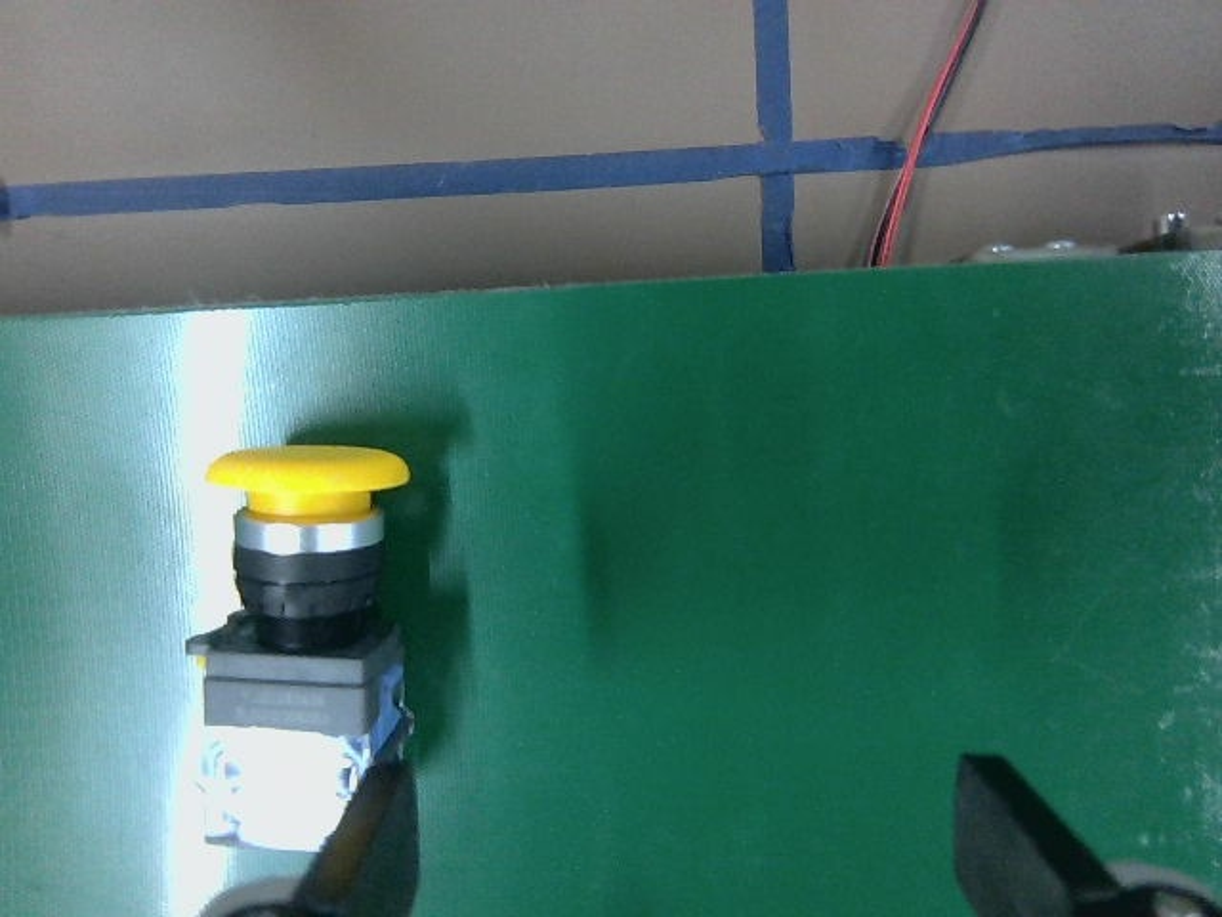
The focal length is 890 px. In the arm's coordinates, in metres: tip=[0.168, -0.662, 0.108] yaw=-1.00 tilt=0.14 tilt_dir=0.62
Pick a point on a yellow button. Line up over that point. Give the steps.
Yellow button: pixel (302, 574)
Where the gripper would land: (669, 717)
Gap right in the picture ≈ -0.074 m
Gap up in the picture ≈ 0.037 m
Picture right, in the arm's axes = (cos(yaw), sin(yaw)) = (cos(-1.00), sin(-1.00)) = (0.540, -0.841)
Picture up, in the arm's axes = (-sin(yaw), cos(yaw)) = (0.841, 0.540)
Move = gap right · picture right + gap up · picture up = -0.074 · (0.540, -0.841) + 0.037 · (0.841, 0.540) = (-0.009, 0.082) m
Target = tip + move = (0.168, -0.662) + (-0.009, 0.082) = (0.159, -0.580) m
Distance to move = √((-0.009)² + 0.082²) = 0.082 m
Lined up to begin with (within 0.02 m)? 0.082 ≥ 0.02, so no
